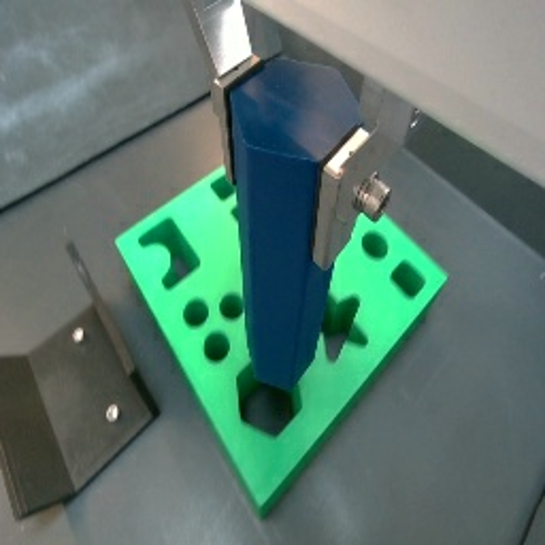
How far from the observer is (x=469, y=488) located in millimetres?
278

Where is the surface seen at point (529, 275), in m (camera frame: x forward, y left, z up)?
(0.379, -0.302, -0.003)

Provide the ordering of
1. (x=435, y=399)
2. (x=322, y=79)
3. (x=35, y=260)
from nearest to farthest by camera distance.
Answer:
(x=322, y=79), (x=435, y=399), (x=35, y=260)

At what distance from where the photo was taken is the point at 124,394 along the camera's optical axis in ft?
0.993

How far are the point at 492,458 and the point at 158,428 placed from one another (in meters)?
0.296

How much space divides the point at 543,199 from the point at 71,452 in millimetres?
515

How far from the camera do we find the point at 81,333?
32.5cm

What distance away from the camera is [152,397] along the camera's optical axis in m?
0.309

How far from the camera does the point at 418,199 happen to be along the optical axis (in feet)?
1.417

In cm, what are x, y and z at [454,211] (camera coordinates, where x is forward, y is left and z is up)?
(42.2, -24.1, 5.8)

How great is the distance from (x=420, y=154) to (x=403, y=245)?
0.184 meters

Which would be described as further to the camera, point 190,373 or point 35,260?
point 35,260

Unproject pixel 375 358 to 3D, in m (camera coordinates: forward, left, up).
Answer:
(0.276, -0.091, -0.054)

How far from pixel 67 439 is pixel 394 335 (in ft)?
0.955

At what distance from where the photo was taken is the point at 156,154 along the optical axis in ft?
1.522

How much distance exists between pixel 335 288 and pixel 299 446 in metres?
0.113

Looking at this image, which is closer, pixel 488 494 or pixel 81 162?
pixel 488 494

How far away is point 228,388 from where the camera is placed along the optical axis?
0.861 ft

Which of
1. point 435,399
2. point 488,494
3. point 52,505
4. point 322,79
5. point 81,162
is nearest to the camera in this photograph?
point 322,79

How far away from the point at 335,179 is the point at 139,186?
38.2 cm

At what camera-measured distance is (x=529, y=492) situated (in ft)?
0.910

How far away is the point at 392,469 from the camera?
283 millimetres

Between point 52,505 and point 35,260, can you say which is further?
point 35,260
